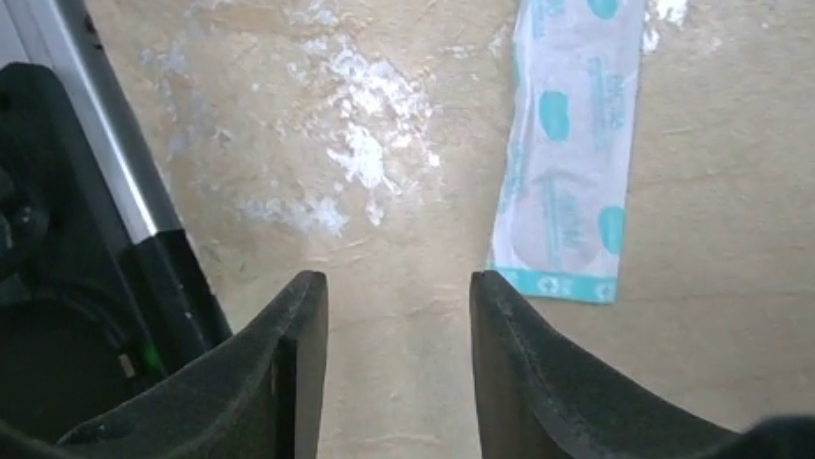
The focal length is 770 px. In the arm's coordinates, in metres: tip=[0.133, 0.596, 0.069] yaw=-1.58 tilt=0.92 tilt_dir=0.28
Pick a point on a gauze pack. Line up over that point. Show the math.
Gauze pack: pixel (581, 22)
Where the gripper would land: (472, 260)
Offset right in the image ~ 0.028 m
Offset up in the image ~ 0.058 m
Image right, in the arm's axes = (cos(yaw), sin(yaw)) = (cos(-1.58), sin(-1.58)) = (-0.009, -1.000)
Image up, in the arm's axes = (-sin(yaw), cos(yaw)) = (1.000, -0.009)
Move = offset right * image right + offset up * image up = 0.028 * (-0.009, -1.000) + 0.058 * (1.000, -0.009) = (0.058, -0.029) m
New position = tip + move = (0.133, 0.596) + (0.058, -0.029) = (0.191, 0.567) m
Length of the move = sqrt(0.058**2 + (-0.029)**2) = 0.065 m
Lined up before moving (within 0.02 m)? 0.065 >= 0.02, so no
